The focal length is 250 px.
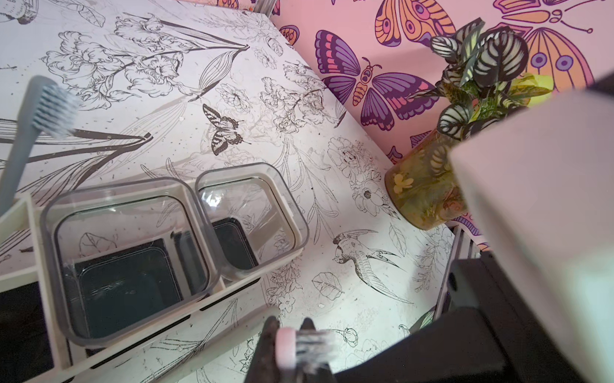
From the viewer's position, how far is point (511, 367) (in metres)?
0.077

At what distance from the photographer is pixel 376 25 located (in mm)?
558

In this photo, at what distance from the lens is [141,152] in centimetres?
27.4

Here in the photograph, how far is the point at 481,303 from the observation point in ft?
0.301

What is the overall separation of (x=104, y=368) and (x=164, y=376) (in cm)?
4.2

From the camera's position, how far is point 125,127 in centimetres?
27.9

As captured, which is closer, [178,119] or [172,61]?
[178,119]

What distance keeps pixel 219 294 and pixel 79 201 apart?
95 millimetres

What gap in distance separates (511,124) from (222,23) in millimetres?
614

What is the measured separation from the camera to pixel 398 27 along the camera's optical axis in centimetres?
53.7

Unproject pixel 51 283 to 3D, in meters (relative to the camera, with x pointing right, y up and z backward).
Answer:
(-0.114, -0.038, -0.103)

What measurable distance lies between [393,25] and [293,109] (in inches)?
11.03

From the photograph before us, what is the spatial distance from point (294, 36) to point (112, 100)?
52.1cm

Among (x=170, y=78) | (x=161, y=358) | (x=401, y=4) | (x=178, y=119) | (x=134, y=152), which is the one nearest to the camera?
(x=161, y=358)

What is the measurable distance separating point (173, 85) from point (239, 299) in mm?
299

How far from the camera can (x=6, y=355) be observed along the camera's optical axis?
14.5cm

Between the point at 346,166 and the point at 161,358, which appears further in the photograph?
the point at 346,166

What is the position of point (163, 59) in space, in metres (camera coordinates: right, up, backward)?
(-0.223, 0.191, -0.368)

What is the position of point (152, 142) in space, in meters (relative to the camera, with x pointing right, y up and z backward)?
(-0.189, 0.056, -0.288)

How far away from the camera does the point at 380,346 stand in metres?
0.323

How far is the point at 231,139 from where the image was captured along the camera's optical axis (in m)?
0.364

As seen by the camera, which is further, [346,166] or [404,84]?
[404,84]

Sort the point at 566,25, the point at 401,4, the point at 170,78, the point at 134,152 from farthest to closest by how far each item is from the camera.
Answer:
the point at 401,4
the point at 566,25
the point at 170,78
the point at 134,152
